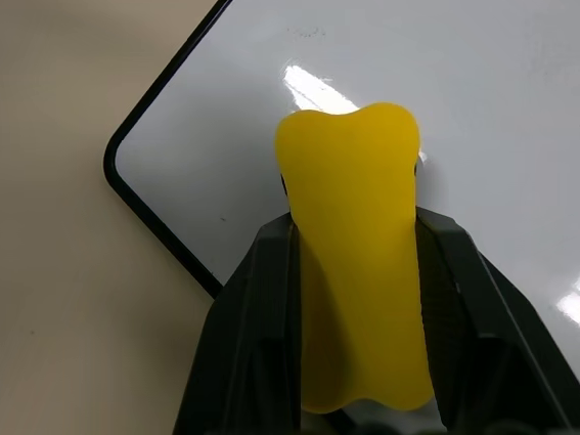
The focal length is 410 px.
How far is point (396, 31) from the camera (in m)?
0.120
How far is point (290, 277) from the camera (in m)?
0.073
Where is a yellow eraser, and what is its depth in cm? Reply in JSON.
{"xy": [346, 164], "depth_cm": 9.2}
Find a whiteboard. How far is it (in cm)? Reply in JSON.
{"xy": [509, 45], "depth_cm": 11.2}
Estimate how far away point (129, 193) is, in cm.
12.9
